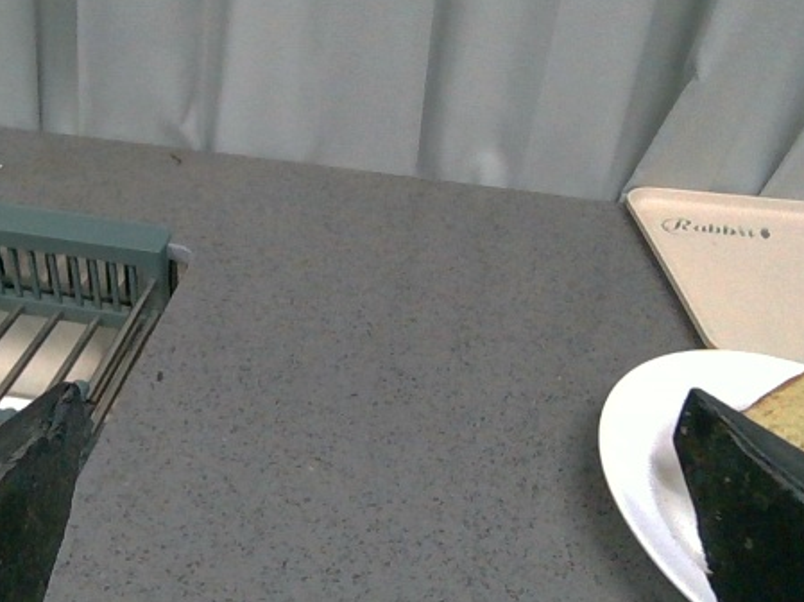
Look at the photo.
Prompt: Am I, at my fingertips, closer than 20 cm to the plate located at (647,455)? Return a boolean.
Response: False

